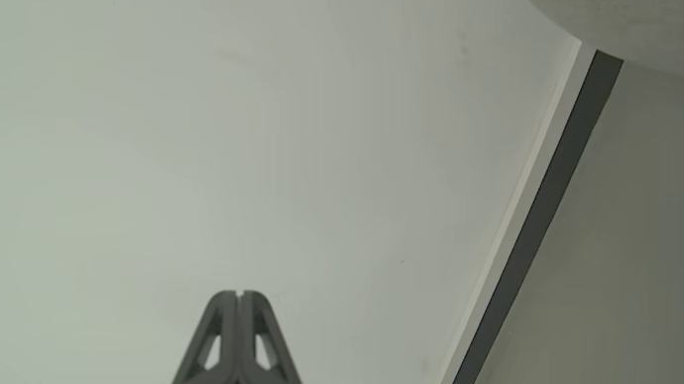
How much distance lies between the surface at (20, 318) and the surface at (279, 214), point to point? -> 16.6 inches
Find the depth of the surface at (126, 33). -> 21.3 inches
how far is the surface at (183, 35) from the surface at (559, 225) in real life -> 22.2 inches
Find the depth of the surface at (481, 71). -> 25.9 inches
